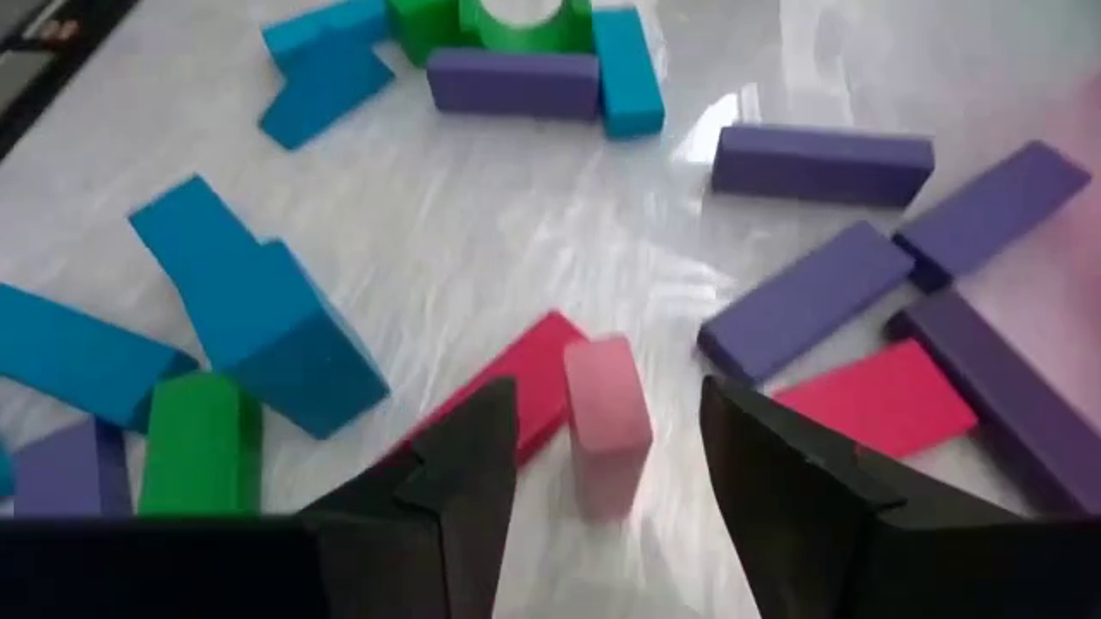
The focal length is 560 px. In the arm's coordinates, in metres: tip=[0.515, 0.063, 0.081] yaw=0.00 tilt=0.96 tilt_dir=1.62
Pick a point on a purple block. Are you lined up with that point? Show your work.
Purple block: at (775, 324)
Going straight down, the gripper lands at: (602, 406)
Offset right in the image ≈ 0.059 m
Offset up in the image ≈ 0.053 m
Image right, in the arm's axes = (cos(yaw), sin(yaw)) = (cos(0.00), sin(0.00)) = (1.000, 0.000)
Image up, in the arm's axes = (-sin(yaw), cos(yaw)) = (0.000, 1.000)
Move = offset right × image right + offset up × image up = 0.059 × (1.000, 0.000) + 0.053 × (0.000, 1.000) = (0.059, 0.053) m
Target = tip + move = (0.515, 0.063) + (0.059, 0.053) = (0.574, 0.116) m
Distance to move = √(0.059² + 0.053²) = 0.079 m
Lined up (within 0.02 m)? 0.079 ≥ 0.02, so no
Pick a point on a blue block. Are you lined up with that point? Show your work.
Blue block: at (632, 104)
Going straight down, the gripper lands at: (602, 406)
Offset right in the image ≈ 0.021 m
Offset up in the image ≈ 0.160 m
Image right, in the arm's axes = (cos(yaw), sin(yaw)) = (cos(0.00), sin(0.00)) = (1.000, 0.000)
Image up, in the arm's axes = (-sin(yaw), cos(yaw)) = (0.000, 1.000)
Move = offset right × image right + offset up × image up = 0.021 × (1.000, 0.000) + 0.160 × (0.000, 1.000) = (0.021, 0.160) m
Target = tip + move = (0.515, 0.063) + (0.021, 0.160) = (0.536, 0.223) m
Distance to move = √(0.021² + 0.160²) = 0.161 m
Lined up (within 0.02 m)? 0.161 ≥ 0.02, so no
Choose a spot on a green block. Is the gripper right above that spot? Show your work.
Green block: at (200, 482)
Going straight down, the gripper lands at: (602, 406)
Offset right in the image ≈ -0.119 m
Offset up in the image ≈ 0.004 m
Image right, in the arm's axes = (cos(yaw), sin(yaw)) = (cos(0.00), sin(0.00)) = (1.000, 0.000)
Image up, in the arm's axes = (-sin(yaw), cos(yaw)) = (0.000, 1.000)
Move = offset right × image right + offset up × image up = -0.119 × (1.000, 0.000) + 0.004 × (0.000, 1.000) = (-0.119, 0.004) m
Target = tip + move = (0.515, 0.063) + (-0.119, 0.004) = (0.396, 0.067) m
Distance to move = √((-0.119)² + 0.004²) = 0.119 m
Lined up (within 0.02 m)? 0.119 ≥ 0.02, so no
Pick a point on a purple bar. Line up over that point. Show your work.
Purple bar: at (1007, 200)
Going straight down, the gripper lands at: (602, 406)
Offset right in the image ≈ 0.154 m
Offset up in the image ≈ 0.102 m
Image right, in the arm's axes = (cos(yaw), sin(yaw)) = (cos(0.00), sin(0.00)) = (1.000, 0.000)
Image up, in the arm's axes = (-sin(yaw), cos(yaw)) = (0.000, 1.000)
Move = offset right × image right + offset up × image up = 0.154 × (1.000, 0.000) + 0.102 × (0.000, 1.000) = (0.154, 0.102) m
Target = tip + move = (0.515, 0.063) + (0.154, 0.102) = (0.669, 0.165) m
Distance to move = √(0.154² + 0.102²) = 0.185 m
Lined up before moving (within 0.02 m)? 0.185 ≥ 0.02, so no
